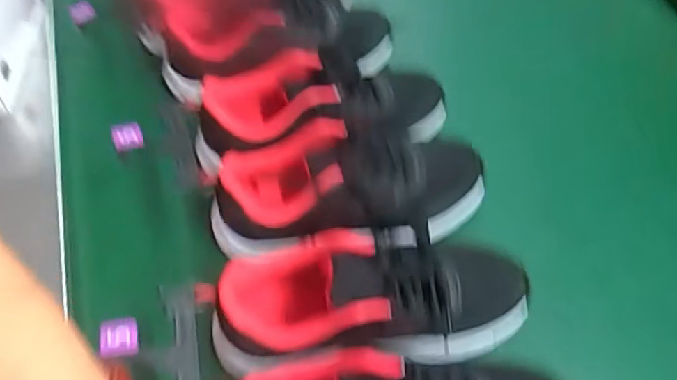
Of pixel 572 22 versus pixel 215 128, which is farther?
pixel 572 22

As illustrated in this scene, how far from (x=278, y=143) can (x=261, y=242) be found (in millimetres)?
91

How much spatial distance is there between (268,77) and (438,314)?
275mm

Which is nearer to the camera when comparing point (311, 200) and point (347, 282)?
point (347, 282)

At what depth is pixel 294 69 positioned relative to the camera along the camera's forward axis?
1.724ft

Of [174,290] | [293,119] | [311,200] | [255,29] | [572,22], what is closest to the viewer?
[174,290]

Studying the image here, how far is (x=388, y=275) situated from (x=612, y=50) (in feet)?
2.085

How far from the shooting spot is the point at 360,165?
1.524 feet

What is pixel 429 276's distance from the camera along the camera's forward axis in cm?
41.9

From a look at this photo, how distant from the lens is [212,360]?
437 millimetres

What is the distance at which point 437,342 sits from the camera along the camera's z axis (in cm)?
44.4

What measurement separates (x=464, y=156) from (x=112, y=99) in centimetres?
37.8

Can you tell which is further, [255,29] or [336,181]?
[255,29]

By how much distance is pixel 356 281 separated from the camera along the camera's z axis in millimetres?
409

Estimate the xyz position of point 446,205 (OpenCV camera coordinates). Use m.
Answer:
(0.101, 0.015, 0.510)

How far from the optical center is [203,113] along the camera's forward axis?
50.0 centimetres

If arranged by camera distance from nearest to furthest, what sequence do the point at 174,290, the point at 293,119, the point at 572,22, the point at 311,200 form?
the point at 174,290 < the point at 311,200 < the point at 293,119 < the point at 572,22

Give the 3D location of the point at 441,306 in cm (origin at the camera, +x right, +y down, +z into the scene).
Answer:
(8.0, 9.1, 42.5)

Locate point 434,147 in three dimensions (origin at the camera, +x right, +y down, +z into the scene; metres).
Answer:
(0.096, -0.042, 0.543)

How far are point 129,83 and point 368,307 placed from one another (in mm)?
377

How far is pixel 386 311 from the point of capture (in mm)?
384

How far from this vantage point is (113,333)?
35.8cm

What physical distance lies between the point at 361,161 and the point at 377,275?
10.8 cm
